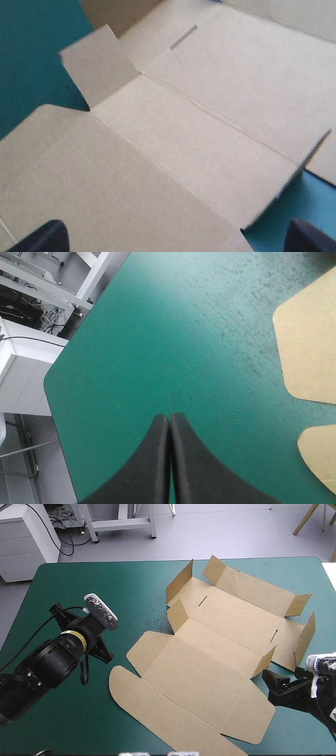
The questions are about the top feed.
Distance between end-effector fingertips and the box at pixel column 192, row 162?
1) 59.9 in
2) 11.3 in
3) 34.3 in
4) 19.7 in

2

